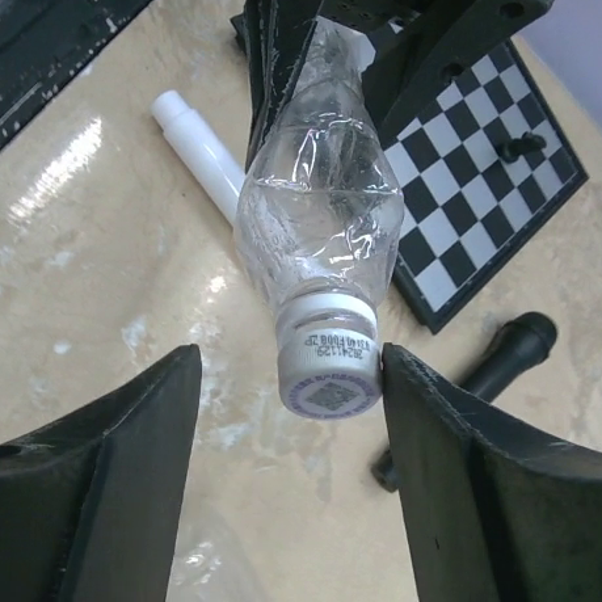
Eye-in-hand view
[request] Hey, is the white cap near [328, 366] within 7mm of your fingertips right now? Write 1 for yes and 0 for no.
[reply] 0
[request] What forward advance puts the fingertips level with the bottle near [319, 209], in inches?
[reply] 2in
